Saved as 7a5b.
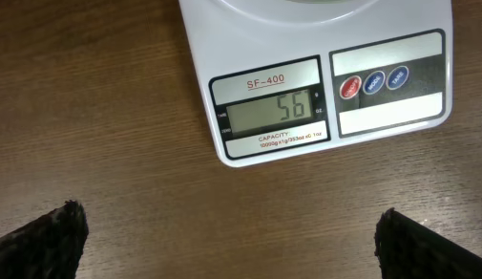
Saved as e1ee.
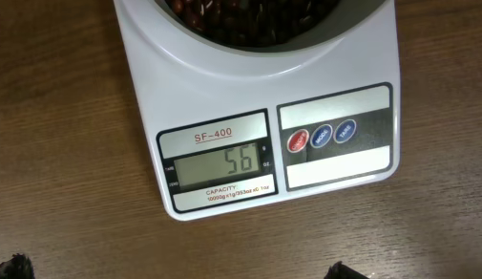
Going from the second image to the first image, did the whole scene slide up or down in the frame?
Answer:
up
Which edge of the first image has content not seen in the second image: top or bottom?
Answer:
bottom
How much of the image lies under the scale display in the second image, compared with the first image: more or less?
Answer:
less
